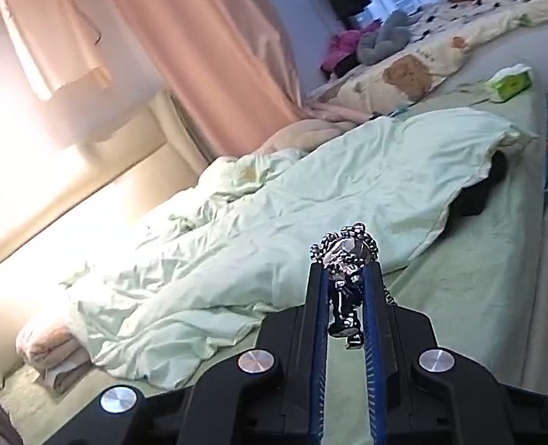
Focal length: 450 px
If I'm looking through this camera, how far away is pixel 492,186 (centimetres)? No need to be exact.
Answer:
It's about 86 cm away.
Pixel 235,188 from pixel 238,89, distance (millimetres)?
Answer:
Looks like 831 mm.
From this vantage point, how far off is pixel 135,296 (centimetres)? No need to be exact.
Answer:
I'd say 137 cm.
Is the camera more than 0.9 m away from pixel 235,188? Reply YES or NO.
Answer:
YES.
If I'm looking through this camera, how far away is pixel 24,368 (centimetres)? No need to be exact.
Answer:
About 172 cm.
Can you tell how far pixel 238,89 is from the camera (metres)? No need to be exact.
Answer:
Roughly 2.30 m from the viewpoint.
